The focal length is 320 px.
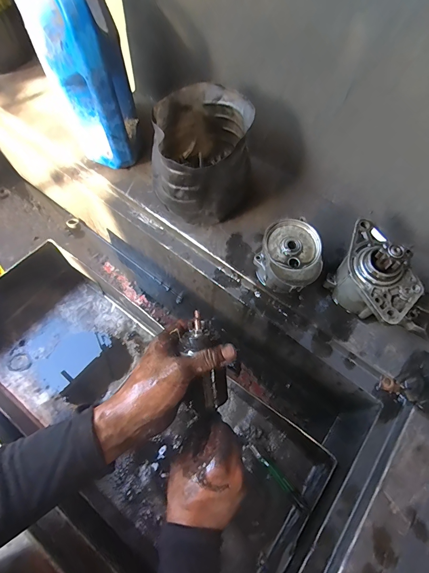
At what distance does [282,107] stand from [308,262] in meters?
0.259

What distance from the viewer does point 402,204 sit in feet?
1.728

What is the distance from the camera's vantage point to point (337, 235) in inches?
23.07

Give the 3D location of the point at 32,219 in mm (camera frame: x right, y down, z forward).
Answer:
(-471, -174, 835)

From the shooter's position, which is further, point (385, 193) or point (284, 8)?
point (385, 193)

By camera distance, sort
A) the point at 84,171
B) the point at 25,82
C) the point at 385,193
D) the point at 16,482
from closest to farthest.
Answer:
the point at 16,482
the point at 385,193
the point at 84,171
the point at 25,82

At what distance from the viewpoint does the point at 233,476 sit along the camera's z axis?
32.7cm

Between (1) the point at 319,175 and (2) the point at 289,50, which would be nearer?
(2) the point at 289,50

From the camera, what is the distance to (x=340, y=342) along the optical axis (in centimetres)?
50.1

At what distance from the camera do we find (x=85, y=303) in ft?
2.382

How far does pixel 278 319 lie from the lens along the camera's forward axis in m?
0.543

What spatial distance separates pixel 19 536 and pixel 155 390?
260 mm

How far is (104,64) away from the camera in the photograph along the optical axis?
0.455 metres

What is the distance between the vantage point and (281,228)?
51.5 cm

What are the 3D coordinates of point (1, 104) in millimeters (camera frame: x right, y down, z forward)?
(-497, -424, 750)

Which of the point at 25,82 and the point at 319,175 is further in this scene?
the point at 25,82

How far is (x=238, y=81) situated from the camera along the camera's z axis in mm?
541

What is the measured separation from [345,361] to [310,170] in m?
0.331

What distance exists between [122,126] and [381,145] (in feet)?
1.365

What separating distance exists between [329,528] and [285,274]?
0.336m

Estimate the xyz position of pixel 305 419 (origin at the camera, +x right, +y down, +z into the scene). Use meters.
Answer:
(0.185, 0.269, 0.656)

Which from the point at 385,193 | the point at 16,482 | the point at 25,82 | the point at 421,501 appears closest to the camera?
the point at 16,482

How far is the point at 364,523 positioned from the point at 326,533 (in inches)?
2.00
